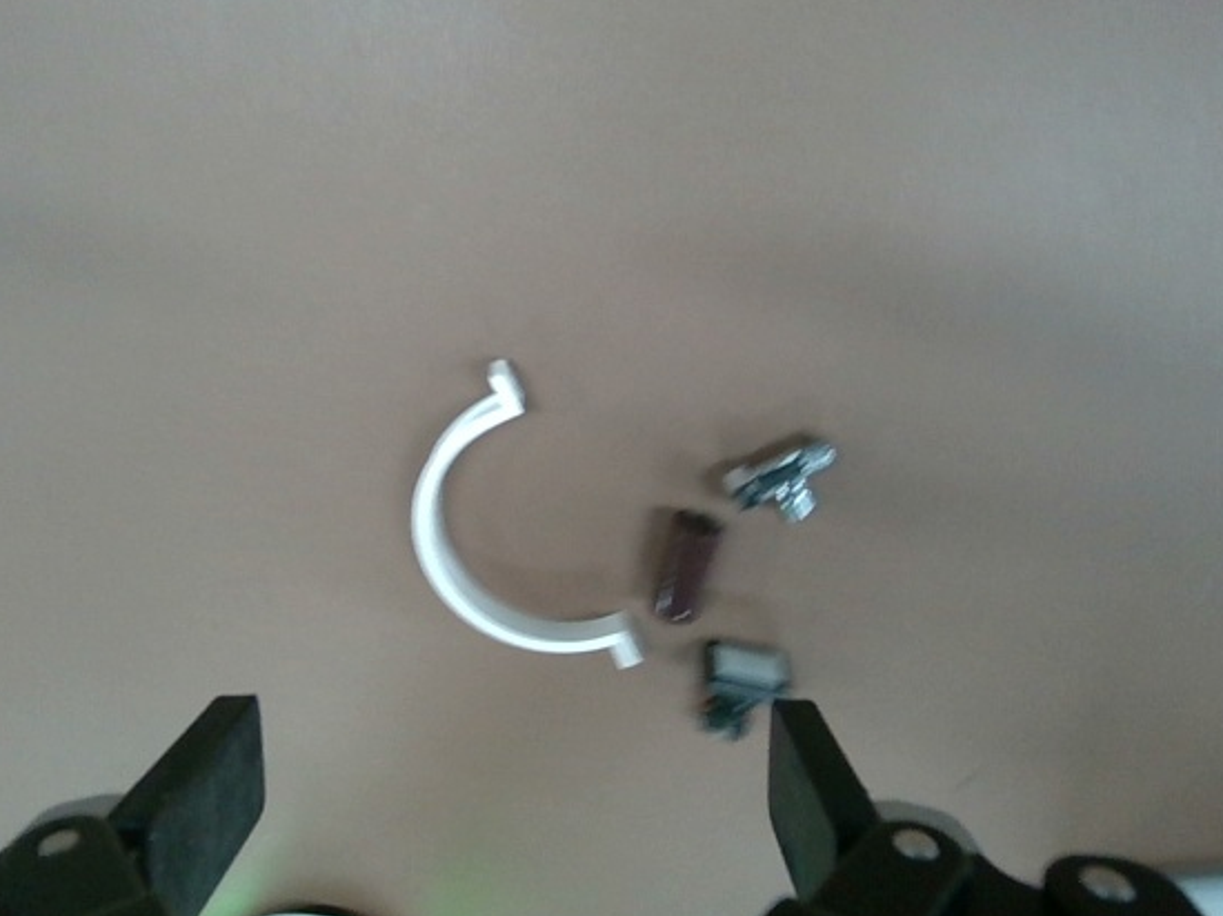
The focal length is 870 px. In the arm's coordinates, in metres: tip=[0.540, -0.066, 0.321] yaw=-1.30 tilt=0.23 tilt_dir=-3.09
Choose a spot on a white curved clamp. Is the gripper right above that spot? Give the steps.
White curved clamp: at (490, 616)
Going straight down, the gripper lands at: (580, 351)
Offset right in the picture ≈ -0.056 m
Offset up in the picture ≈ -0.161 m
Picture right, in the arm's axes = (cos(yaw), sin(yaw)) = (cos(-1.30), sin(-1.30)) = (0.267, -0.964)
Picture up, in the arm's axes = (-sin(yaw), cos(yaw)) = (0.964, 0.267)
Move = offset right · picture right + offset up · picture up = -0.056 · (0.267, -0.964) + (-0.161) · (0.964, 0.267) = (-0.170, 0.011) m
Goal = tip + move = (0.540, -0.066) + (-0.170, 0.011) = (0.370, -0.055) m
Distance to move = √((-0.170)² + 0.011²) = 0.170 m
Lined up (within 0.02 m)? 0.170 ≥ 0.02, so no
